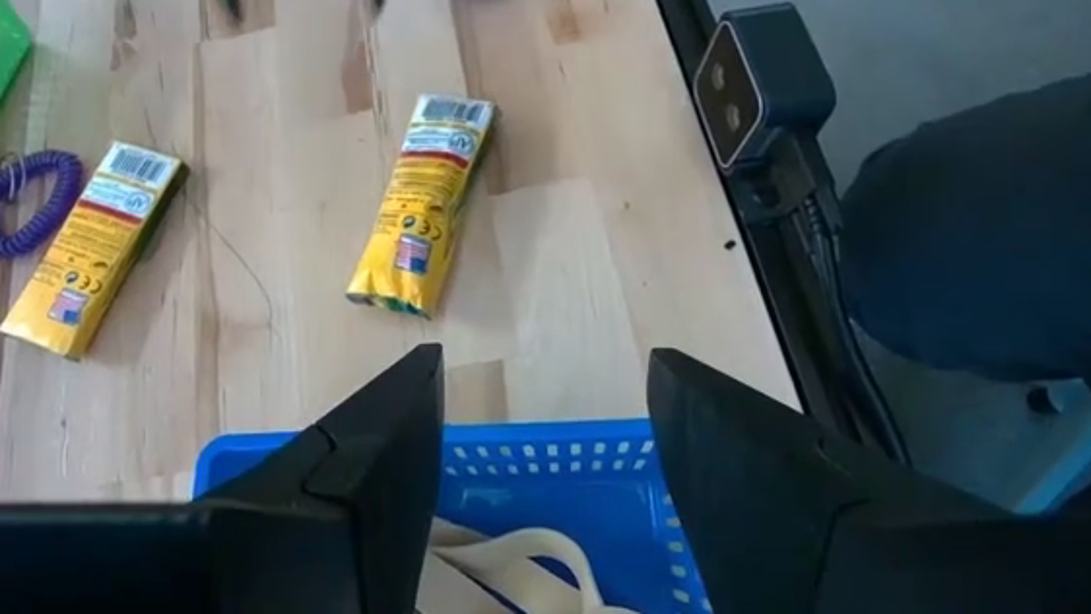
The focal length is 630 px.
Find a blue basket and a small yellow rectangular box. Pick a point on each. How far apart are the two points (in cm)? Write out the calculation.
Blue basket: at (565, 475), depth ~ 21.7 cm
Small yellow rectangular box: at (65, 300), depth ~ 25.8 cm
Gap in the image plane ~ 21.0 cm
Depth gap = 25.8 - 21.7 = 4.1 cm
Straight-line distance = sqrt(gap in the image plane**2 + depth gap**2) = sqrt(21.0**2 + 4.1**2) = 21.4 cm
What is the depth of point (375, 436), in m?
0.071
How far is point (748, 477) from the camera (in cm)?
7.2
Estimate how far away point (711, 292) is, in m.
0.242
